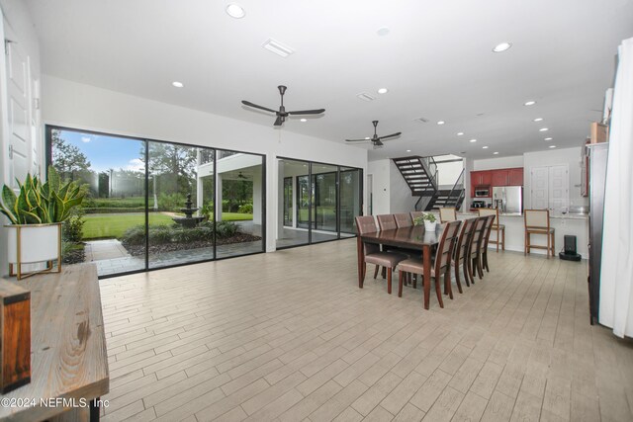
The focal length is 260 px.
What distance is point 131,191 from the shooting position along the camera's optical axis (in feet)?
14.7

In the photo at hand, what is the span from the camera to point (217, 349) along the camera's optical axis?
2.27 meters

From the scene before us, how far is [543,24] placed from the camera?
8.54ft

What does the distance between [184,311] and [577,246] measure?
298 inches

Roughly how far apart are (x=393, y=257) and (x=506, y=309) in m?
1.38

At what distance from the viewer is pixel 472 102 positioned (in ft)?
15.2

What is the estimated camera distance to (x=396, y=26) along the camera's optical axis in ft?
8.69

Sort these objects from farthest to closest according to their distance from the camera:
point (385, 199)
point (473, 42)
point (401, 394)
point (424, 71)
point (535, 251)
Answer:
point (385, 199) > point (535, 251) > point (424, 71) > point (473, 42) > point (401, 394)

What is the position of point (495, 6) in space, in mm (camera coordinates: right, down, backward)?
(1603, -1838, -2373)

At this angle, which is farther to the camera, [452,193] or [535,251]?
[452,193]

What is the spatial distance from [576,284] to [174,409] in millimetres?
5293

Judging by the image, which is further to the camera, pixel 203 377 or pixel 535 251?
pixel 535 251

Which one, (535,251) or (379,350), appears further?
(535,251)

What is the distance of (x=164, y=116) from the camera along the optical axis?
4.75 m

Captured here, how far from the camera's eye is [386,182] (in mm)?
10195

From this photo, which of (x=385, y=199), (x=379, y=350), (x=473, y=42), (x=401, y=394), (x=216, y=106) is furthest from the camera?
(x=385, y=199)

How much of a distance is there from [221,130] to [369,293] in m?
4.29

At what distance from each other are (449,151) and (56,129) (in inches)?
392

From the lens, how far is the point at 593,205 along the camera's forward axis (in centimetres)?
260

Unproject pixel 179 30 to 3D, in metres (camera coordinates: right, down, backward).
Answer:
(-1.43, -1.89, -2.75)

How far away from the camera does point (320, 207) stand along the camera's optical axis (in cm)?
858

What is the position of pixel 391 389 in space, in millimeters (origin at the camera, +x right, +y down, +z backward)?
(504, 1209, -1785)

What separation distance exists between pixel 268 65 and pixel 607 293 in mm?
4304
